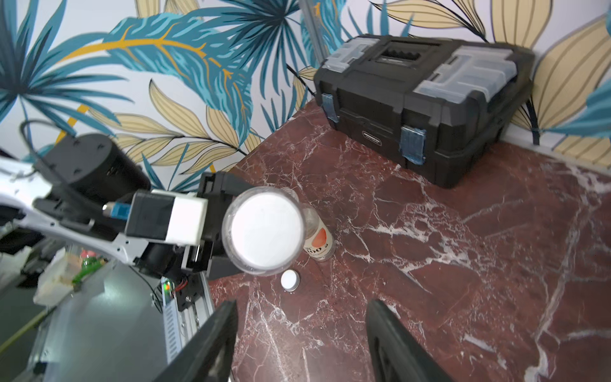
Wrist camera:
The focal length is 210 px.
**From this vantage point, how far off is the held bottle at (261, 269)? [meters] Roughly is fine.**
0.11

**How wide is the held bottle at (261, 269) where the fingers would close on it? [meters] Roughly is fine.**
0.04

